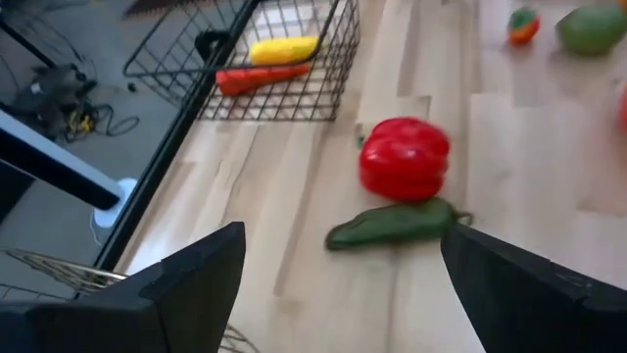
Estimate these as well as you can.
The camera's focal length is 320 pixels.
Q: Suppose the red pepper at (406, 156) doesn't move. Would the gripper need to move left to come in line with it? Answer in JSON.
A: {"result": false}
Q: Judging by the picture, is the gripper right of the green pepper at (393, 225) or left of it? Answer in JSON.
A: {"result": "left"}
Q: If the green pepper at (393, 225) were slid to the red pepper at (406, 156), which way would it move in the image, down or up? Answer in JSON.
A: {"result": "up"}
